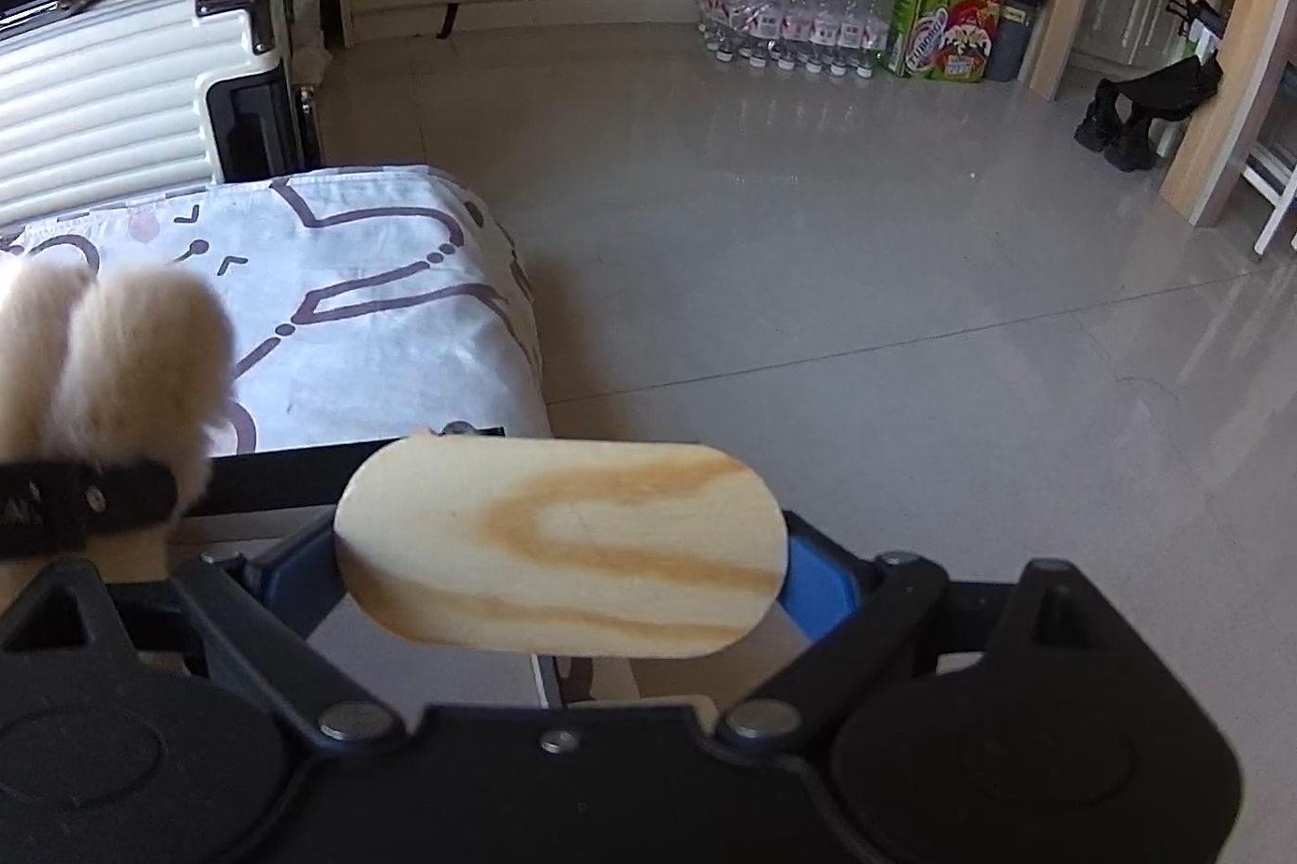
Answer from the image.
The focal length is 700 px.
Determine the physical width of the pale oval wooden block. Measure in cm.
3.8 cm
please estimate depth for the pale oval wooden block
Measure in cm.
11.5 cm
